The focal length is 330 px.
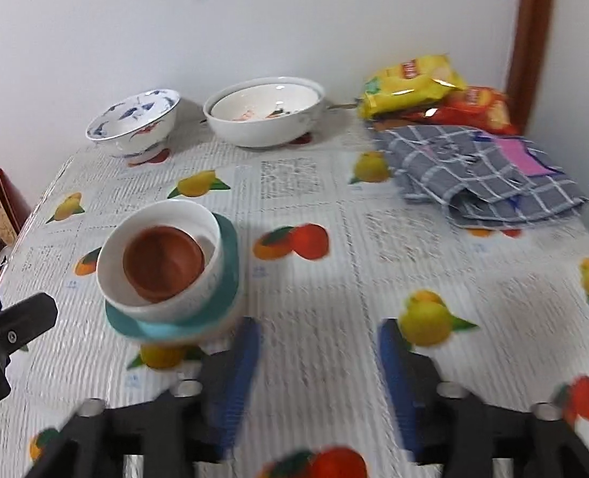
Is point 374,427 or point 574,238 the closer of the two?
point 374,427

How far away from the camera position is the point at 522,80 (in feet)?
1.728

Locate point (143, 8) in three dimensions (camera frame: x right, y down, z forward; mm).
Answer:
(-286, -419, 449)

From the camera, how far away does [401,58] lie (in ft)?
1.813

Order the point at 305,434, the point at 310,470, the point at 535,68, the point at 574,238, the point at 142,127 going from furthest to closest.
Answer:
the point at 535,68 > the point at 142,127 > the point at 574,238 > the point at 305,434 > the point at 310,470

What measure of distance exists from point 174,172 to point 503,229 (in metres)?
0.471

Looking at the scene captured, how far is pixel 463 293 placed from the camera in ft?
0.977

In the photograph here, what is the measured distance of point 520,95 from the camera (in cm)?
55.1

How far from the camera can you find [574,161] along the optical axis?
0.453 m

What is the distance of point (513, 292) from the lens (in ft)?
0.943

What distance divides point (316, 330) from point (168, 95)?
49.9cm

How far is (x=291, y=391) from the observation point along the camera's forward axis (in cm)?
24.9

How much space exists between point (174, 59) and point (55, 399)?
57.5 cm

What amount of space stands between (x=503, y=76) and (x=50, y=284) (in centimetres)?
91.3

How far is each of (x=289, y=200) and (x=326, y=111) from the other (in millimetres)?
272

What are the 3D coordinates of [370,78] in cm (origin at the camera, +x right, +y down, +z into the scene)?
(12.9, -28.2, 52.1)

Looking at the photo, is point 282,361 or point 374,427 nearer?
point 374,427

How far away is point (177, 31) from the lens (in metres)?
0.493

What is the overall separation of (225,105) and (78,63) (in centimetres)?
34.8

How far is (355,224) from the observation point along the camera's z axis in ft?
1.230

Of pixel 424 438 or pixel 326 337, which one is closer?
pixel 424 438

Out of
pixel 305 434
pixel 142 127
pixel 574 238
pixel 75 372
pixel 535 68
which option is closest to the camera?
pixel 305 434

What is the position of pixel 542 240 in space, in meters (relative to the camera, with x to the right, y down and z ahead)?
(0.308, 0.000, 0.330)
